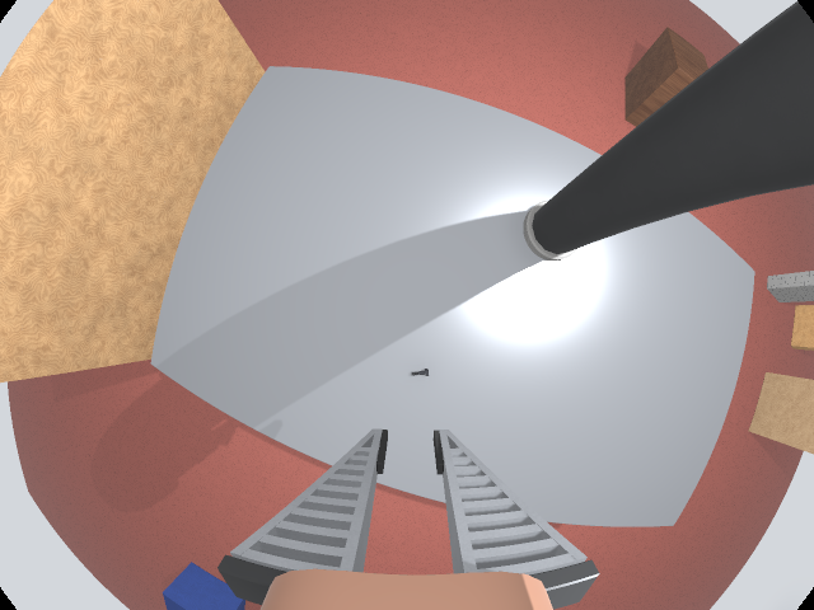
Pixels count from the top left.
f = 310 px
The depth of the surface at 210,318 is forty-four centimetres.
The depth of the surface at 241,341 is forty-three centimetres.
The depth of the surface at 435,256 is forty-two centimetres.
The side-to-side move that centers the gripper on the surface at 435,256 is three centimetres to the right.
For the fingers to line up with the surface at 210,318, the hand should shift thirty-three centimetres to the left.
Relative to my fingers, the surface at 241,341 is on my left.
